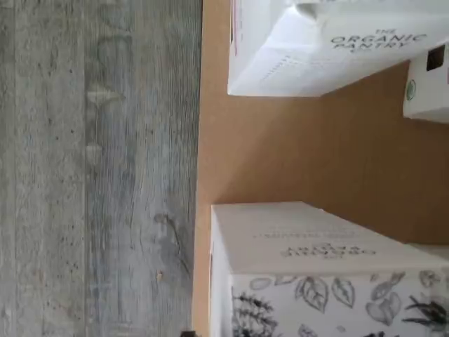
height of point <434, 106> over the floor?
It's 121 mm up.

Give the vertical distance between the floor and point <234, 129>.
Its height is 72 mm.

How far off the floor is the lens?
The camera is at 367 mm.

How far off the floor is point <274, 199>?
It's 75 mm up.

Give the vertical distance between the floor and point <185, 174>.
Its height is 0 mm.

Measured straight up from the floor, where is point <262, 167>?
It's 74 mm up.

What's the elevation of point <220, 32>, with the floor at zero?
Its height is 71 mm.

